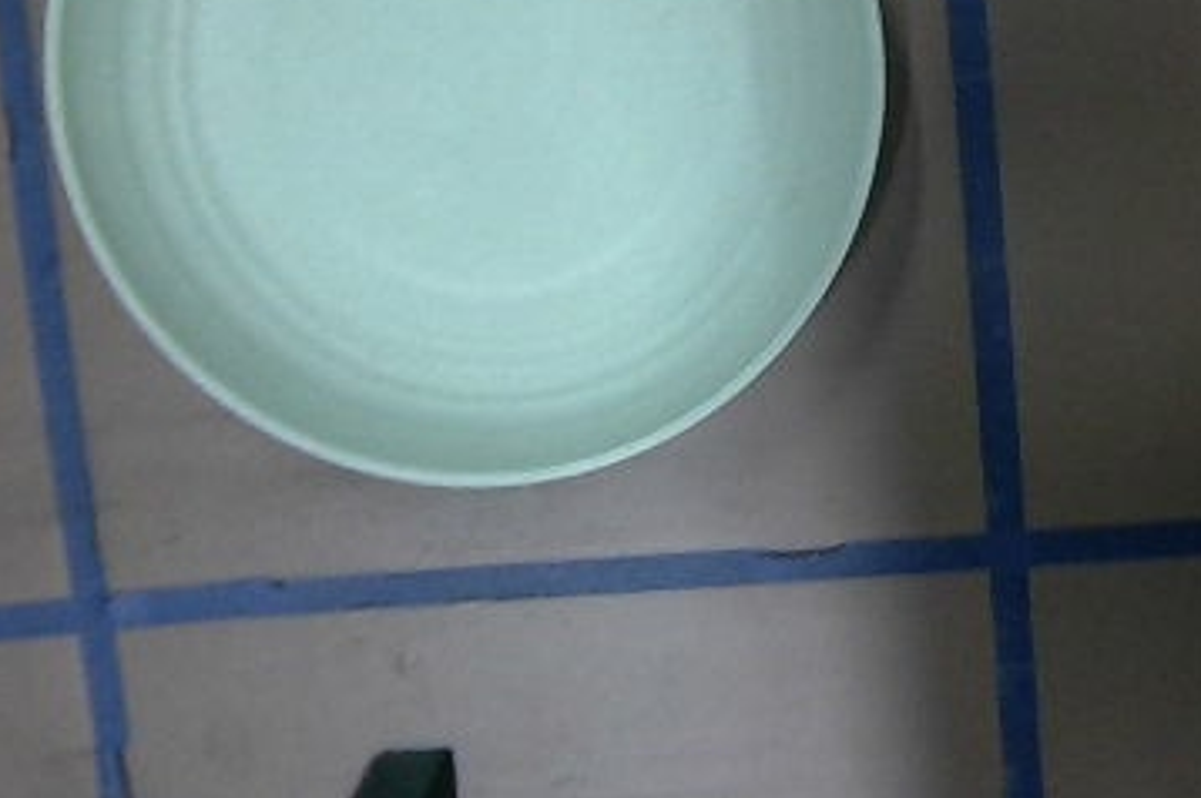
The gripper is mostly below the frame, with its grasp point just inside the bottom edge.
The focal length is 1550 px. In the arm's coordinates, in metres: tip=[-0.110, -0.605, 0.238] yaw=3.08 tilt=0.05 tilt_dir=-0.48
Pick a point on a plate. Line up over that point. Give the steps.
Plate: at (467, 18)
Spot straight below the gripper: (896, 369)
Error right in the image ≈ -0.107 m
Error up in the image ≈ 0.091 m
Image right, in the arm's axes = (cos(yaw), sin(yaw)) = (cos(3.08), sin(3.08)) = (-0.998, 0.062)
Image up, in the arm's axes = (-sin(yaw), cos(yaw)) = (-0.062, -0.998)
Move = error right · image right + error up · image up = -0.107 · (-0.998, 0.062) + 0.091 · (-0.062, -0.998) = (0.101, -0.097) m
Goal = tip + move = (-0.110, -0.605) + (0.101, -0.097) = (-0.009, -0.702) m
Distance to move = √(0.101² + (-0.097)²) = 0.140 m
Lined up before moving (within 0.02 m)? 0.140 ≥ 0.02, so no
